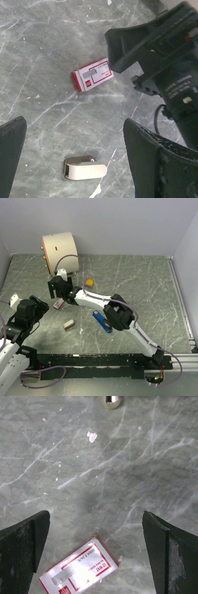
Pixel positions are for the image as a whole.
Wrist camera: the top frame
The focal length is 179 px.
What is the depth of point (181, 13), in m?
0.165
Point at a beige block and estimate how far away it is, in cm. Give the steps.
Pixel: (85, 168)
Endpoints: (64, 170), (105, 165)
Span in pixels = sqrt((105 - 64)**2 + (170 - 165)**2) = 41 px
Actual span ~ 6.7 cm
Depth = focal length * actual span / span in pixels = 179 * 6.7 / 41 = 29.3 cm
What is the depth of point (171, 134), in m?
0.457
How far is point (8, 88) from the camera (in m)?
0.242
